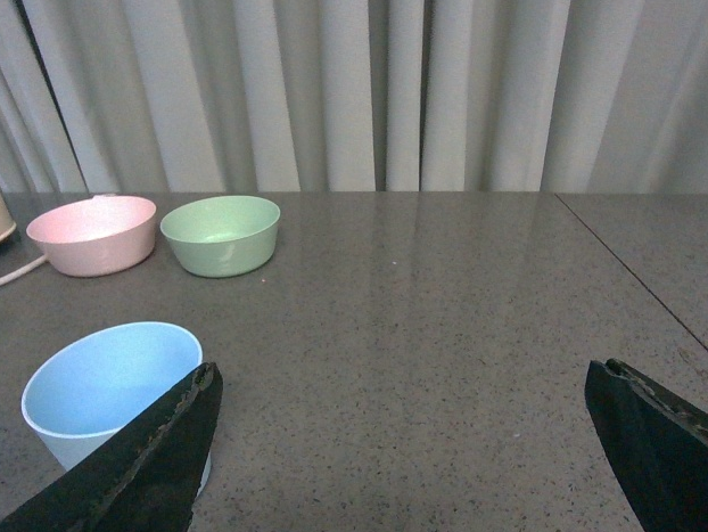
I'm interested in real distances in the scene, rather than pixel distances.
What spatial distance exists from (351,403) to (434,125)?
0.444 metres

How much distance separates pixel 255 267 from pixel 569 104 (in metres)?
0.469

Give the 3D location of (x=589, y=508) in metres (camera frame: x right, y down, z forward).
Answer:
(0.123, 0.126, 0.233)

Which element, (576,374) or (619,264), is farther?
(619,264)

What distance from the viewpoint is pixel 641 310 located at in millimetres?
387

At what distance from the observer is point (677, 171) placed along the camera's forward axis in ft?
2.154

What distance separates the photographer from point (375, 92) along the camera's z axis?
621 millimetres

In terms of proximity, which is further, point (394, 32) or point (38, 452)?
point (394, 32)

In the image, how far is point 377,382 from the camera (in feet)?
1.037

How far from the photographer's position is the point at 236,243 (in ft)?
1.369

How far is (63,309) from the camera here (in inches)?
15.74

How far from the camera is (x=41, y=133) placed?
2.032ft

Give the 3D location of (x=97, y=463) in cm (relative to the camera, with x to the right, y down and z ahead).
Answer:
(-3.9, 3.0, 6.7)

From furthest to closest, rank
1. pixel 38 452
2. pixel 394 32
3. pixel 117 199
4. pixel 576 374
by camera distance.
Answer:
pixel 394 32 > pixel 117 199 > pixel 576 374 > pixel 38 452

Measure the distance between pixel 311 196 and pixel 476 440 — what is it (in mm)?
428

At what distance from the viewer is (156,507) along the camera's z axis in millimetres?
73

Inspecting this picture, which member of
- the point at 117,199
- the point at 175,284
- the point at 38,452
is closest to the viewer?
the point at 38,452

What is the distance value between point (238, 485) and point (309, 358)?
4.29 inches

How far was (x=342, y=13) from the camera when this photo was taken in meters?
0.547

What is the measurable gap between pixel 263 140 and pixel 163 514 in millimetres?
611

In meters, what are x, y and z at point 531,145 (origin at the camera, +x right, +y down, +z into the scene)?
(0.242, -0.165, 0.618)

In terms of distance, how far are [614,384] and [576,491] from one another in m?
0.193

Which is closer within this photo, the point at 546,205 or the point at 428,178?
the point at 546,205
